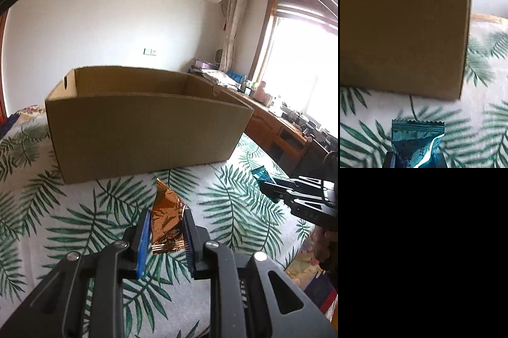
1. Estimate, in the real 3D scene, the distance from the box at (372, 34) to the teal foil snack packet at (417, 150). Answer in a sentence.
The teal foil snack packet at (417, 150) lies at a distance from the box at (372, 34) of about 121 mm.
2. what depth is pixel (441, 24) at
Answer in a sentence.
The depth at pixel (441, 24) is 159 mm.
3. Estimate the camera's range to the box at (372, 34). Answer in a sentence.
In camera coordinates, the box at (372, 34) has a depth of 178 mm.
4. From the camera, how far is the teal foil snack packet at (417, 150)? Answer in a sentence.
The estimated depth of the teal foil snack packet at (417, 150) from the camera is 108 mm.
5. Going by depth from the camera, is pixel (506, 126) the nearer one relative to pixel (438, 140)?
no
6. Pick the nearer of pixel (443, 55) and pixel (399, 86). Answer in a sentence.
Of pixel (443, 55) and pixel (399, 86), the camera is closer to pixel (443, 55).
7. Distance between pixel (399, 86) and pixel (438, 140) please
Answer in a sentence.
The distance of pixel (399, 86) from pixel (438, 140) is about 110 mm.
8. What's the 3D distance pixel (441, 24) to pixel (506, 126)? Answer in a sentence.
Going straight from pixel (441, 24) to pixel (506, 126) covers 117 mm.
